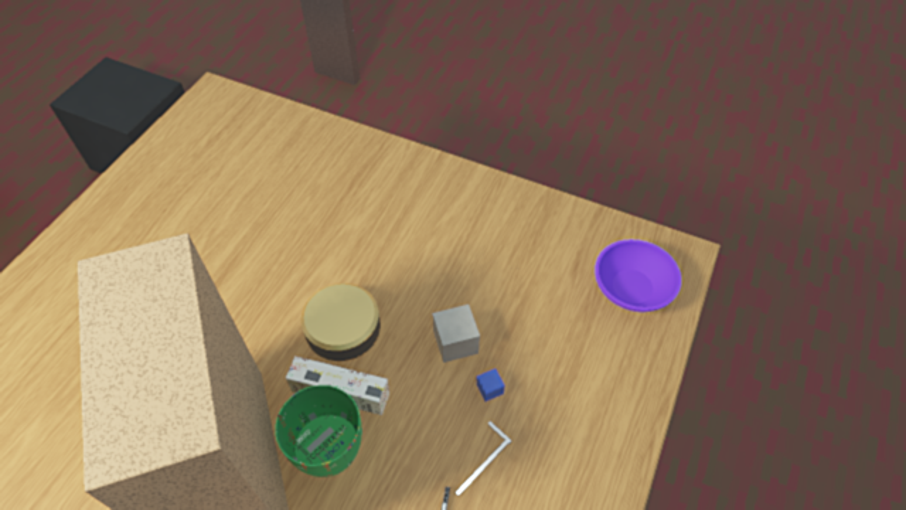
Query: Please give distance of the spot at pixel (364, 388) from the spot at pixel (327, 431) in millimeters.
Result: 59
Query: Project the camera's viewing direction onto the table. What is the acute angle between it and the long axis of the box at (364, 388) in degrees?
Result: 75
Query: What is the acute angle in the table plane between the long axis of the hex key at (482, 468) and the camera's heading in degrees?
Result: 44
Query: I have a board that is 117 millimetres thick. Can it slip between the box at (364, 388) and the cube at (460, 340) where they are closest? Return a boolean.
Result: false
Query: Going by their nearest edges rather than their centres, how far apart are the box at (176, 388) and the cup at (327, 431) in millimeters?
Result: 9
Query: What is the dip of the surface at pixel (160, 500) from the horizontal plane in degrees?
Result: 90
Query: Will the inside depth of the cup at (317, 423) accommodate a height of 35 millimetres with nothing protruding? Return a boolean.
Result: true
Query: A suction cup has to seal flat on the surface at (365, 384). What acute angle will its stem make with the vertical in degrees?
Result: 0
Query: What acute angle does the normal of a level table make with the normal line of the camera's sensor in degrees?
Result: 36
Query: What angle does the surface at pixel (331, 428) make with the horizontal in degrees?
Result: 0
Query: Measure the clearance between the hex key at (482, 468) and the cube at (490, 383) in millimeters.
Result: 23
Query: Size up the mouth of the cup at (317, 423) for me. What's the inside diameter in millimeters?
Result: 78
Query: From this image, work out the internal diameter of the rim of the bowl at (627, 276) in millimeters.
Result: 90
